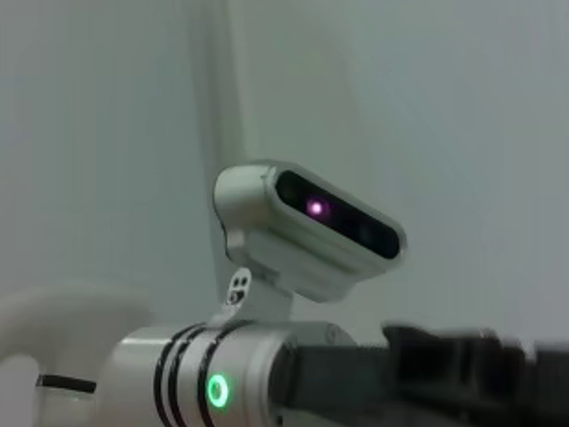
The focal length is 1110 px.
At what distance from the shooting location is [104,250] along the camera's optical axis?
1.296 m

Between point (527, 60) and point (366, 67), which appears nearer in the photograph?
point (527, 60)

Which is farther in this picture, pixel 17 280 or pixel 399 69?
pixel 17 280

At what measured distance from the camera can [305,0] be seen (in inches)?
42.47

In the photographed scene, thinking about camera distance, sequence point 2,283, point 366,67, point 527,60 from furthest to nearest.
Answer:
point 2,283, point 366,67, point 527,60

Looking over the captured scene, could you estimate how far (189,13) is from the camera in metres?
1.433

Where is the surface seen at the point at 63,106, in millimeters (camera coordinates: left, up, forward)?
(266, 129, 1343)

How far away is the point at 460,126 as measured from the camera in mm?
838

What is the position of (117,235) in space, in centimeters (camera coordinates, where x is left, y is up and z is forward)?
(19.5, -2.6, 130.1)

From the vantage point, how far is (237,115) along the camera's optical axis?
1.297 meters

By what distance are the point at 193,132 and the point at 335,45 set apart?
1.167ft

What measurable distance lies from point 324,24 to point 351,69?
71 mm

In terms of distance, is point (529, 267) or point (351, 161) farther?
point (351, 161)

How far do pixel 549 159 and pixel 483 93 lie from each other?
8.8cm

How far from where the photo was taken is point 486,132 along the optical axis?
804 mm

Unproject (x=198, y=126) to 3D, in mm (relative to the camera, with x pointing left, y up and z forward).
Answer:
(104, 105, 1341)

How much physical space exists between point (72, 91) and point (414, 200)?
0.584 m

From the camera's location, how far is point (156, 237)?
130.3cm

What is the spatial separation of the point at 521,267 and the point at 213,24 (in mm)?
680

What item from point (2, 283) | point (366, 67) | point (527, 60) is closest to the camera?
point (527, 60)

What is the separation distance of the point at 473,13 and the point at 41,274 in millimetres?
668

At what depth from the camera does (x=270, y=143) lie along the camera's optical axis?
1200mm

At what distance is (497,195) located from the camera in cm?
80.0
